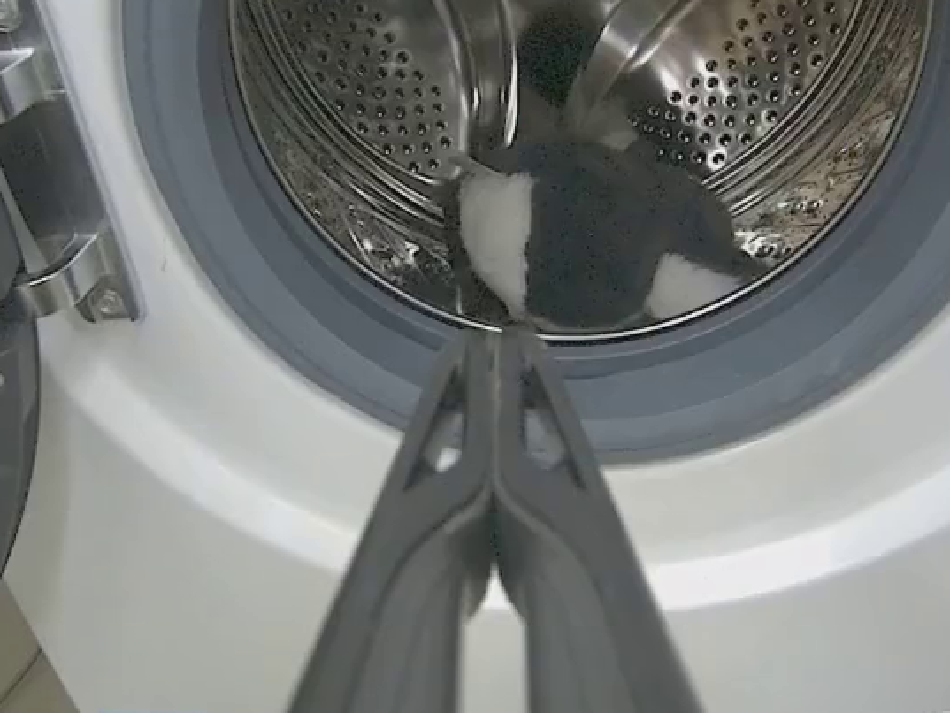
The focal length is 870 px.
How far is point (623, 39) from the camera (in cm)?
38.7
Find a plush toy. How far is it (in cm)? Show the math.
Pixel: (588, 239)
Edges: (471, 266), (648, 143)
Apparent size = √((648 - 471)² + (266 - 143)²) = 216 px
Physical size ≈ 11.2 cm
Depth = focal length × physical size / apparent size = 870 × 11.2 / 216 = 45.1 cm
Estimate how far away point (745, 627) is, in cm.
43.6
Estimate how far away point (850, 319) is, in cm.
36.4
